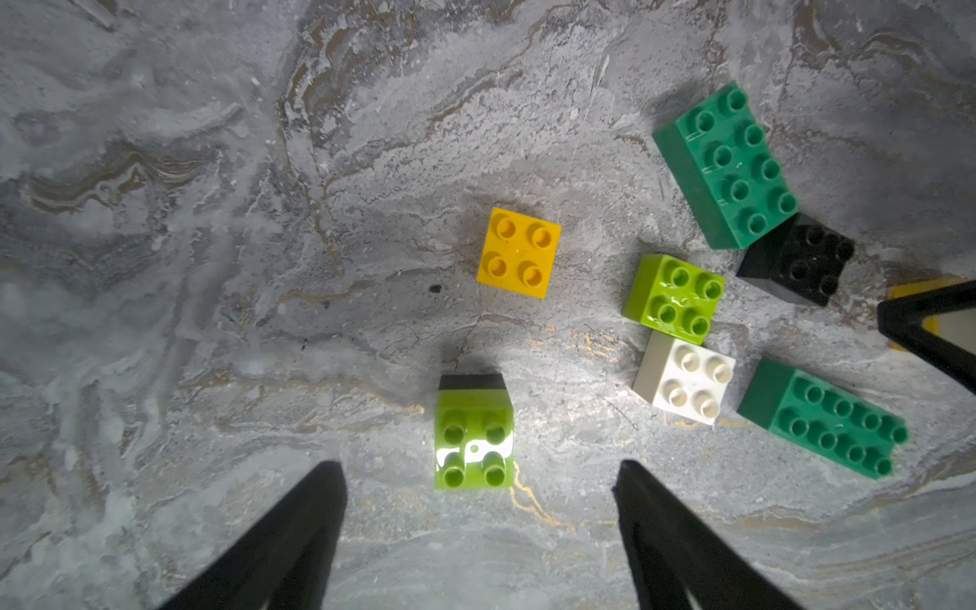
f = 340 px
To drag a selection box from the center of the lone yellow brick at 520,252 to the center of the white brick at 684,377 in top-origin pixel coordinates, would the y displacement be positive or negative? positive
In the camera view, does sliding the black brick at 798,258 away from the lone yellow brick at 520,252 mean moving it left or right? right
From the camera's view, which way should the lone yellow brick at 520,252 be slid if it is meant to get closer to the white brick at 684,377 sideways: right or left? right
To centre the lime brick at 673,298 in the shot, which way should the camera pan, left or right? right
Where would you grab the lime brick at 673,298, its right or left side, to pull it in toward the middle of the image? left
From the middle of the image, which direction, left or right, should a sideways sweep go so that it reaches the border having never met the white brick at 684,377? left
